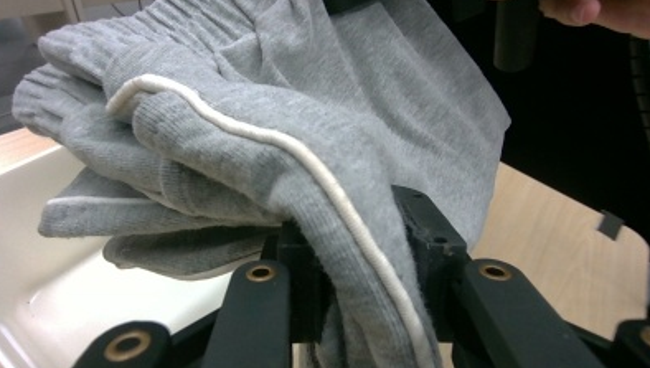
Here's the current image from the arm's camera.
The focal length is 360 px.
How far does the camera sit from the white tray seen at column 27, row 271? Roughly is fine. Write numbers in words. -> Twenty-five centimetres.
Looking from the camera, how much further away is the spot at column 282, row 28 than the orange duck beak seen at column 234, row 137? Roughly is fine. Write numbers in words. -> Not in frame.
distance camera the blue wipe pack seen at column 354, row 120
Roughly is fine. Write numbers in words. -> Blue wipe pack not visible.
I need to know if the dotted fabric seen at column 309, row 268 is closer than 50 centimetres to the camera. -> Not visible.
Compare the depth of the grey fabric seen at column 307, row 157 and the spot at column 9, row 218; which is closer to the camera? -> The grey fabric seen at column 307, row 157.
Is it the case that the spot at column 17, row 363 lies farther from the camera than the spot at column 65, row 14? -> No.
